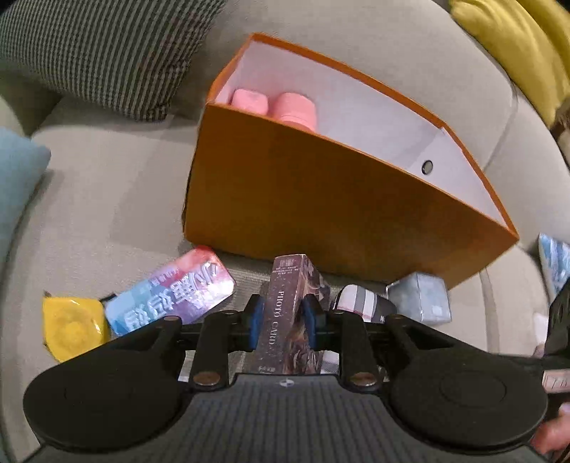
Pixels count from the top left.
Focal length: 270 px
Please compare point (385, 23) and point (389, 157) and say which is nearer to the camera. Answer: point (385, 23)
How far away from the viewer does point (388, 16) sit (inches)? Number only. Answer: 9.0
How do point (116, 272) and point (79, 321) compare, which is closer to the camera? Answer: point (79, 321)
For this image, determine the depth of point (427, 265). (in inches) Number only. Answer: 8.0
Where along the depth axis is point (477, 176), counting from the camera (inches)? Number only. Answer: 10.0
